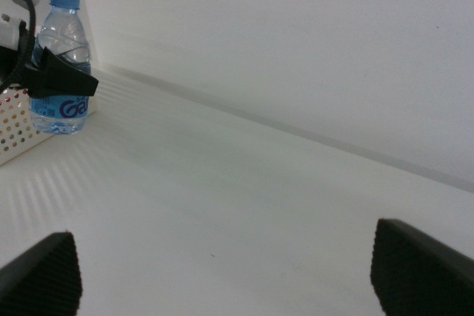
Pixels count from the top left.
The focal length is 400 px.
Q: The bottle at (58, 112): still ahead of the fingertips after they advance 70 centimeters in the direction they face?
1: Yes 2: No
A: 2: No
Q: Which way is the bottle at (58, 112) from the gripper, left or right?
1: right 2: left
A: 2: left
